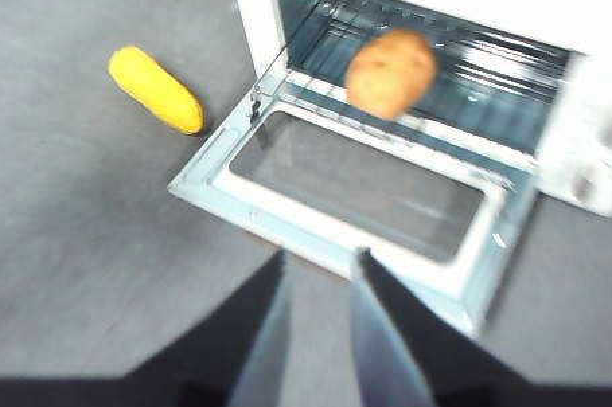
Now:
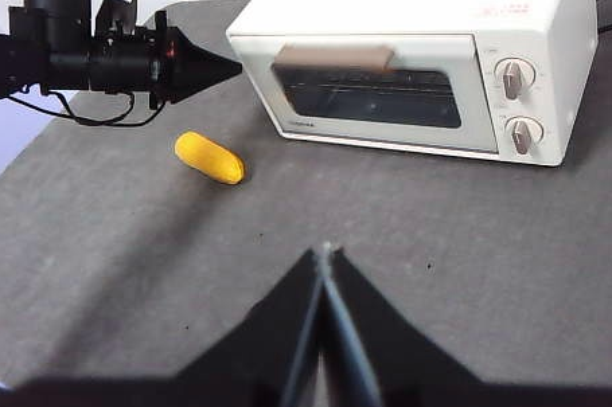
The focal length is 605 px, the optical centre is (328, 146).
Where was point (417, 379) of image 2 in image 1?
on the gripper
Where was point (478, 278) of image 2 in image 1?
[493, 337]
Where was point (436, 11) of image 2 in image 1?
[543, 4]
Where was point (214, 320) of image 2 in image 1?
[149, 325]
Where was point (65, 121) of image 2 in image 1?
out of view
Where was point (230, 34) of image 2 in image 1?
out of view
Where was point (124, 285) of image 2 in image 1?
[25, 247]
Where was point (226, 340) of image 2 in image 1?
on the gripper
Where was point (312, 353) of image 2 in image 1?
on the gripper
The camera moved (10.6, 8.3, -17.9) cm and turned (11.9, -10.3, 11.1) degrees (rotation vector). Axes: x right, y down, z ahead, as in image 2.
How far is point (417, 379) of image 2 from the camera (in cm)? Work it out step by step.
Same point in image 1: it moves with the camera, so can't triangulate
Estimated depth ~ 7.9 cm
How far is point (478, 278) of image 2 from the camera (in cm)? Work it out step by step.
Same point in image 1: (493, 337)
Lens distortion: small
Without the rotation = (493, 337) rotated by (-11.9, 10.3, -11.1) degrees = (694, 454)
Shift in x = 694 - 478 = 216 px
Pixels from centre = 694 - 328 = 366 px
Depth = (focal length * move right - pixels from centre * move ahead) / shift = (605 * 10.6 - 366 * (-17.9)) / 216 = (6413 - (-6551.4)) / 216 = 12964.4 / 216 = 60.0 cm
